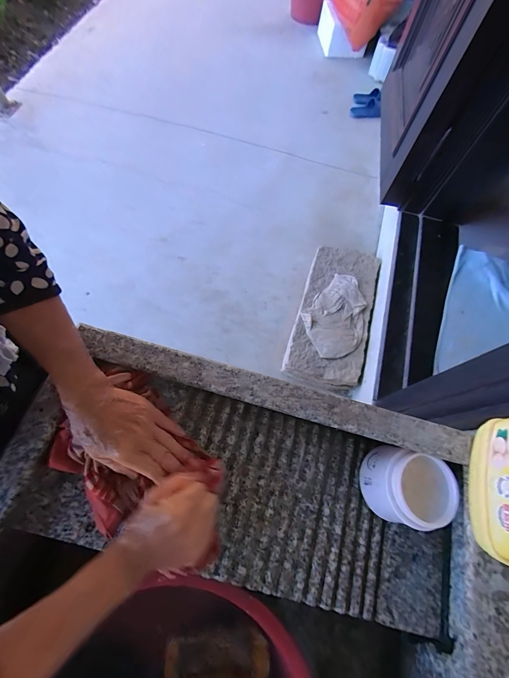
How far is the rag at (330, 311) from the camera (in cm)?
116.4
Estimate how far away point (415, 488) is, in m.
0.366
